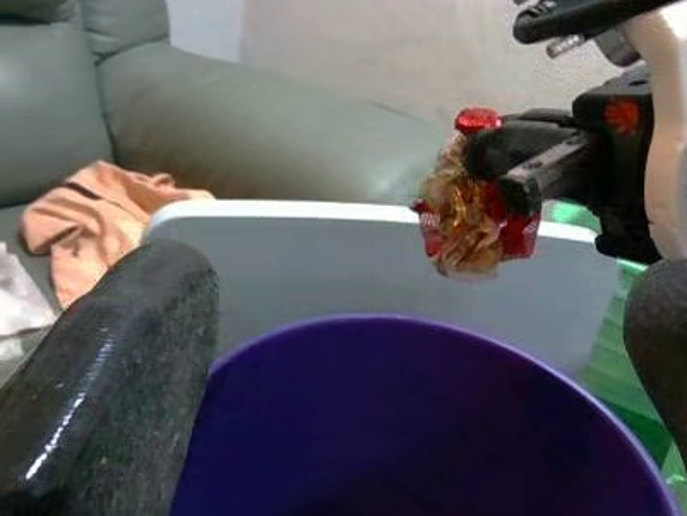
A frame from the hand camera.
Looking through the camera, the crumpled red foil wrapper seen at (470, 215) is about 10.7 inches away.
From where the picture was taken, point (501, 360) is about 18.9 inches away.
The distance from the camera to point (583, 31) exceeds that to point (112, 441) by 3.9 inches.
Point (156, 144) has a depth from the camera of 38.4 inches.
